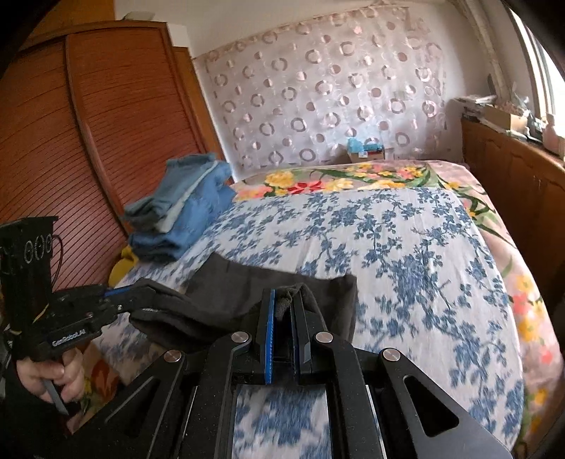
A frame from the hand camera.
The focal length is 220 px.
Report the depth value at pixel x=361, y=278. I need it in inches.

Estimated at 10.3 inches.

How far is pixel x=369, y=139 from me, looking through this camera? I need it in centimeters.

I'd estimate 165.9 centimeters.

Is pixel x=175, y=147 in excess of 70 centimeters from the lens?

Yes.

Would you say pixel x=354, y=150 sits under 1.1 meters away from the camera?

No.

